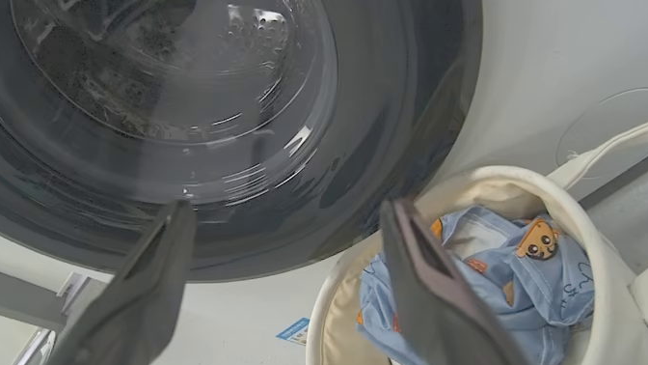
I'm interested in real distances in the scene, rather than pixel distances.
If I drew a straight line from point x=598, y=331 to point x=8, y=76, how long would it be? 45.8 centimeters
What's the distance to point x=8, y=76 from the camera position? 36.9 centimeters
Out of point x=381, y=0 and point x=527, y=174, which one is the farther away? Point x=527, y=174
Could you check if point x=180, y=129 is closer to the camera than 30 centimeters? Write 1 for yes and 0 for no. 0
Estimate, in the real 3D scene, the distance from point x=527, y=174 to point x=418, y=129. 8.9 centimeters
